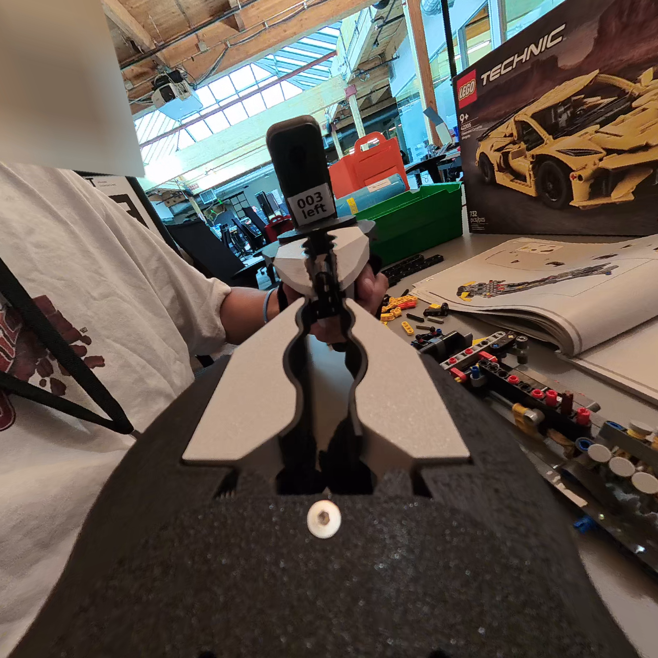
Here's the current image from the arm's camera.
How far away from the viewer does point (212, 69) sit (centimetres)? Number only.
396.7

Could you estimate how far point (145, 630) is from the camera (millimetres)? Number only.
38

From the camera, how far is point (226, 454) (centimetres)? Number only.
6.4

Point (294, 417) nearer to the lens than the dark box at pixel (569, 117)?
yes

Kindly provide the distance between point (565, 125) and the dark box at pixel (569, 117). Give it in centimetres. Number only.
0.9

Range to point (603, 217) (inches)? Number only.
14.0

